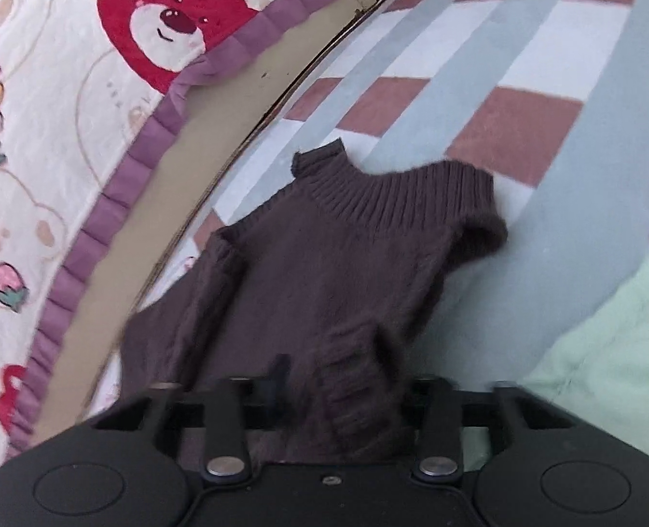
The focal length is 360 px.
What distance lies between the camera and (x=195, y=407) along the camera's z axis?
0.272 ft

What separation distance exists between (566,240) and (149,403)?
178 millimetres

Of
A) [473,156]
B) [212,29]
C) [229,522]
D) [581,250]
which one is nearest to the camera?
[229,522]

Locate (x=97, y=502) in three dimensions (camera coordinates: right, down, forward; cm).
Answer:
(-3.6, 3.7, 3.9)

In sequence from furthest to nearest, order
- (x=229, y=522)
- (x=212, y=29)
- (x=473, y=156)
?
(x=212, y=29), (x=473, y=156), (x=229, y=522)

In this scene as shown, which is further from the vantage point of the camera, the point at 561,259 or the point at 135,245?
the point at 135,245

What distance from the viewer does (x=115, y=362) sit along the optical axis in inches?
17.31

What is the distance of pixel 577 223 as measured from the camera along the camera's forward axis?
142 millimetres

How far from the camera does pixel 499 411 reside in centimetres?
7.5

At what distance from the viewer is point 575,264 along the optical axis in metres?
0.14

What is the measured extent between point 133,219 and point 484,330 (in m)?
0.42

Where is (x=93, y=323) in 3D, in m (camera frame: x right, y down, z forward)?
(-0.330, 0.082, 0.437)

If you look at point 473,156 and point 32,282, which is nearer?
point 473,156

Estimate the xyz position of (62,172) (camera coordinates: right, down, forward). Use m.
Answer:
(-0.316, -0.114, 0.343)

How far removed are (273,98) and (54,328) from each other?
0.44m

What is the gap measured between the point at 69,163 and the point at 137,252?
0.15 metres

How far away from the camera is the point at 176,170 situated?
417 mm

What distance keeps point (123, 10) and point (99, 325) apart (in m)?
0.42

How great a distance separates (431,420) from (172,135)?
1.386 feet

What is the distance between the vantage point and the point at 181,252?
0.44 meters

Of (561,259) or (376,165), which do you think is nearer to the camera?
(561,259)

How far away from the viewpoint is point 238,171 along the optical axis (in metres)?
0.44

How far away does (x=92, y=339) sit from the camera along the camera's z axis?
0.44 metres
